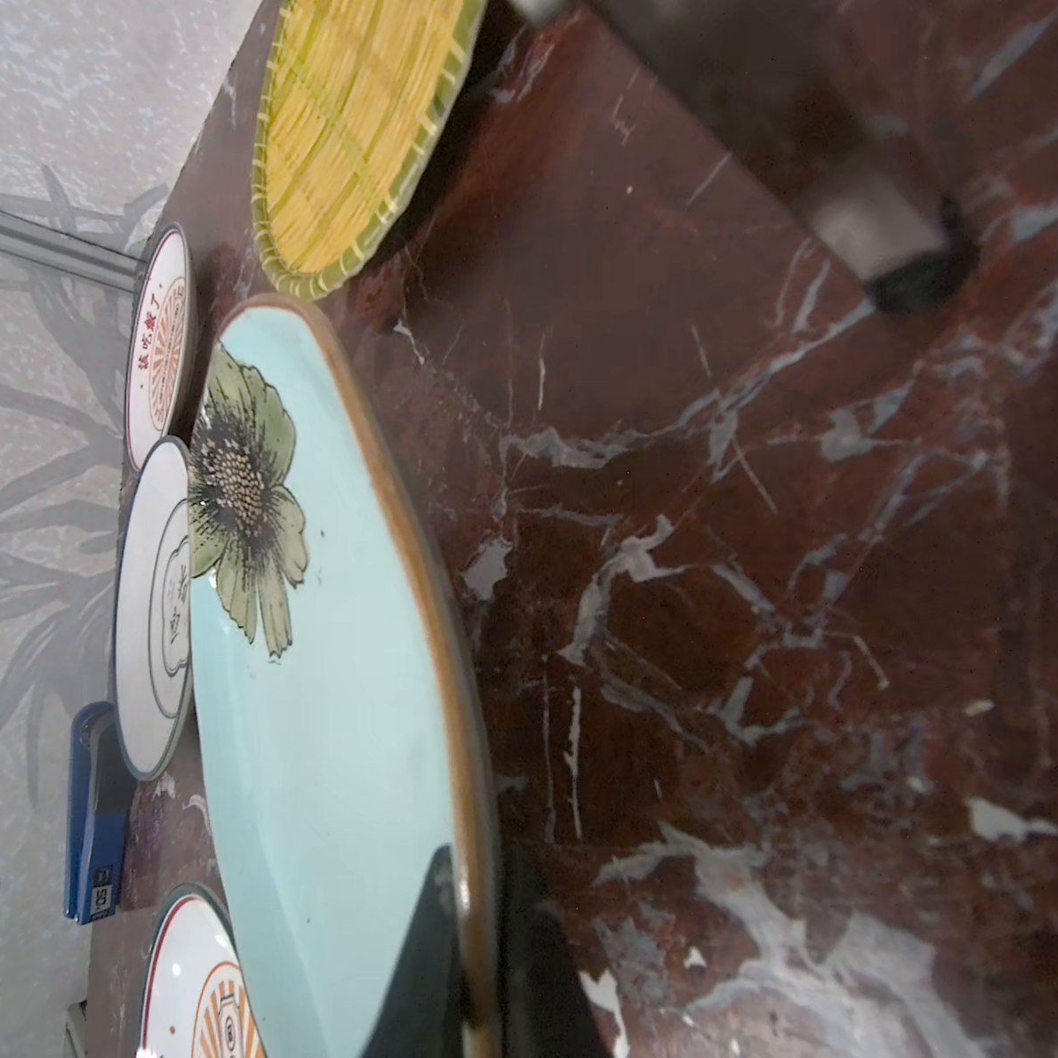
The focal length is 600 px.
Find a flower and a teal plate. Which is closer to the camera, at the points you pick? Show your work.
Flower: at (247, 516), depth ≈ 19.2 cm
Teal plate: at (347, 769), depth ≈ 14.9 cm
Depths: 14.9 < 19.2
Closer to the camera: teal plate
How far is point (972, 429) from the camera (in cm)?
9.4
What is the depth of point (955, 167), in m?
0.098
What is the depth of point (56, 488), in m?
0.638
